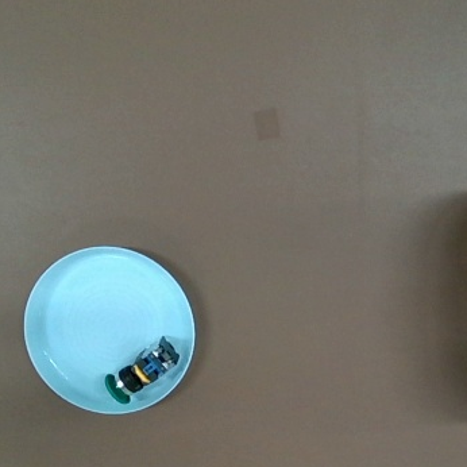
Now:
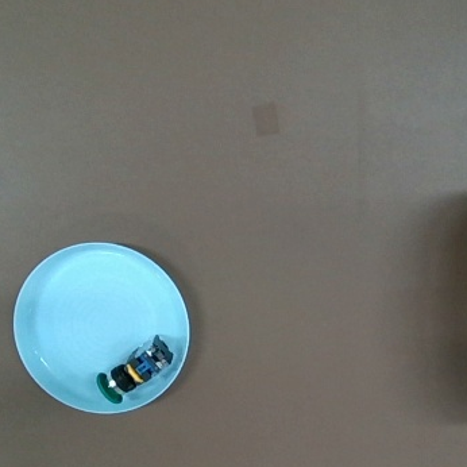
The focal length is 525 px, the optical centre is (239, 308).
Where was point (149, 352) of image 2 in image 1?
[155, 353]
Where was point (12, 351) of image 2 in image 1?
[23, 353]
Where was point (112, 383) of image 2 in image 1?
[120, 384]
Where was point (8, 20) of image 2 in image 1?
[17, 34]
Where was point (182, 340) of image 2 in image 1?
[188, 341]
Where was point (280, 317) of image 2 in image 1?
[283, 318]
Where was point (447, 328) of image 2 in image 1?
[449, 327]
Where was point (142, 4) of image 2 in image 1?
[145, 16]
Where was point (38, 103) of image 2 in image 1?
[46, 112]
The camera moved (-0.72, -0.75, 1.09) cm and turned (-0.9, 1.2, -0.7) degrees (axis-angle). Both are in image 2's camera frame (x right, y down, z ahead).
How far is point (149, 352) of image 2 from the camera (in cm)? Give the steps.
Same point in image 1: (155, 353)
Lens distortion: small
Without the rotation = (155, 353) rotated by (0.9, -1.2, 0.7) degrees = (143, 344)
Shift in y = 344 − 352 = -8 px, too small to triangulate
Depth ≈ 54.3 cm
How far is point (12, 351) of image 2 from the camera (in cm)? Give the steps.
Same point in image 1: (23, 353)
Lens distortion: small
Without the rotation = (23, 353) rotated by (0.9, -1.2, 0.7) degrees = (10, 342)
Shift in y = 342 − 351 = -9 px, too small to triangulate
Depth ≈ 57.4 cm
